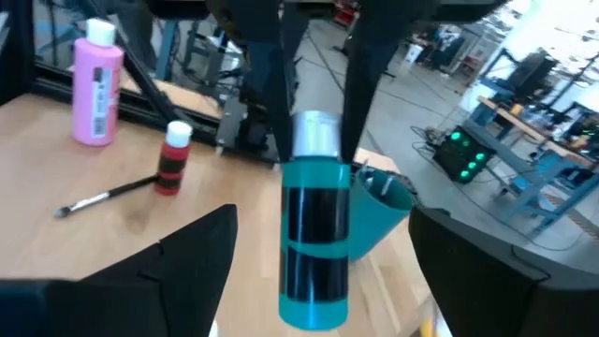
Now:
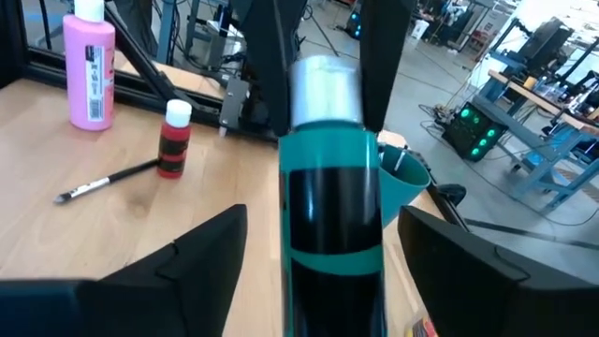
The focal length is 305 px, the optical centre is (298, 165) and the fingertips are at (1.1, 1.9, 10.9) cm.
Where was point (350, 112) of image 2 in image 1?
[332, 151]
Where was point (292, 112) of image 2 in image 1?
[293, 146]
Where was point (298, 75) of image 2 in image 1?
[298, 122]
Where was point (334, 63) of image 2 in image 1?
[323, 116]
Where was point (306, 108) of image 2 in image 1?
[303, 145]
